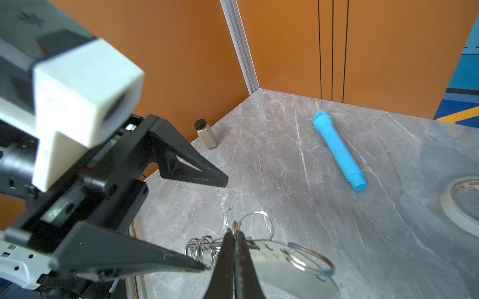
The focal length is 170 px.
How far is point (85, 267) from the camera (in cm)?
8.7
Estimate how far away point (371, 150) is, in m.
0.40
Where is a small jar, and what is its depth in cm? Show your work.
Pixel: (203, 130)
Edges: (199, 119), (211, 148)
Apparent size = sqrt((211 - 199)^2 + (148 - 119)^2) = 31 px
Actual size: about 11.2 cm
Depth = focal length * actual size / apparent size = 170 * 11.2 / 31 = 61.4 cm
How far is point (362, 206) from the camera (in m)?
0.33
